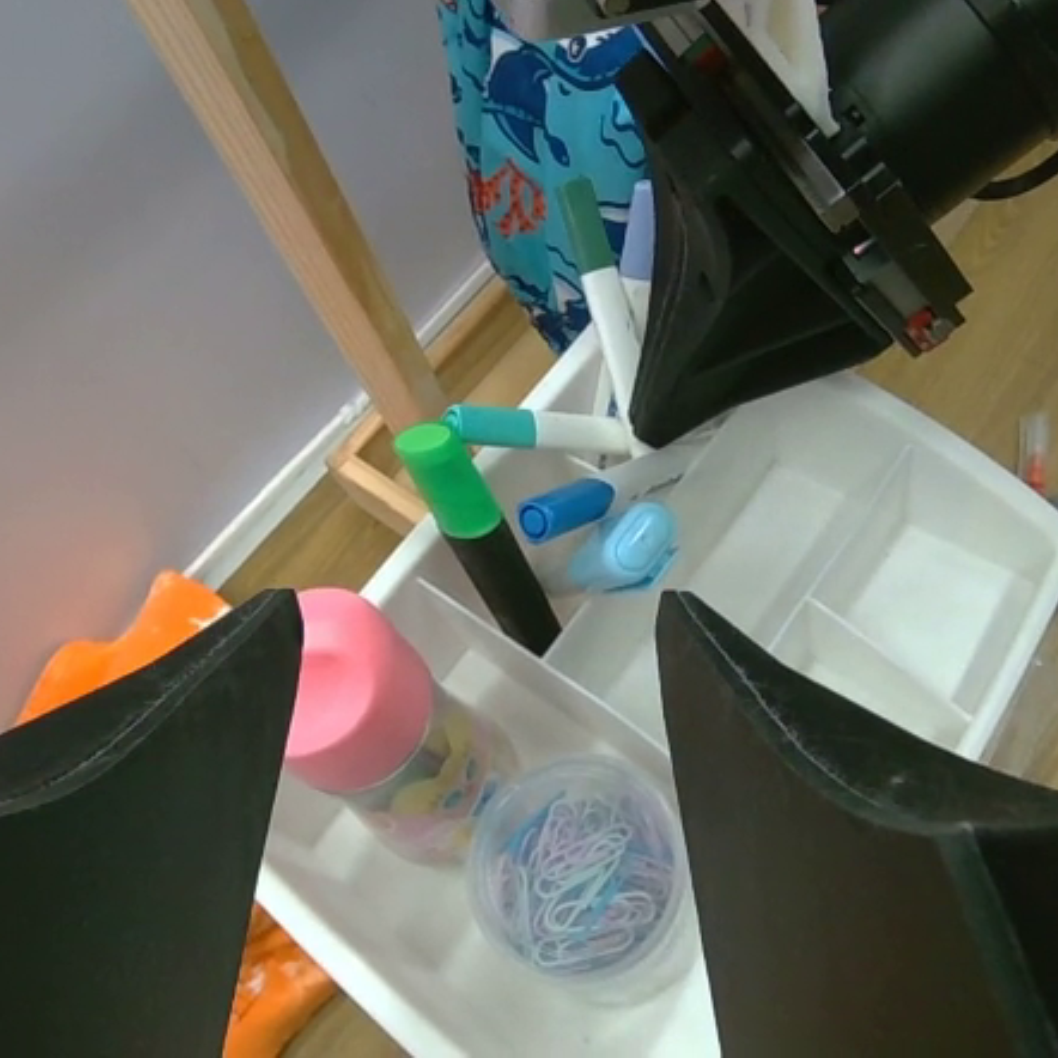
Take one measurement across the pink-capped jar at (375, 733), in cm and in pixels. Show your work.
Real span ≈ 3.7 cm
Edges: (331, 793), (424, 669)
Span in pixels = sqrt((424 - 331)^2 + (793 - 669)^2) = 155 px
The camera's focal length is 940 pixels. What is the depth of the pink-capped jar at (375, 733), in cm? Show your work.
Distance = focal length * real span / span in pixels = 940 * 3.7 / 155 = 22.4 cm
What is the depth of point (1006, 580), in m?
0.307
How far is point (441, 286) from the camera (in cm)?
73.7
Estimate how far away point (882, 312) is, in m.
0.236
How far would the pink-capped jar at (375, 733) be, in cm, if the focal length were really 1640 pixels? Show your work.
Distance = focal length * real span / span in pixels = 1640 * 3.7 / 155 = 39.1 cm
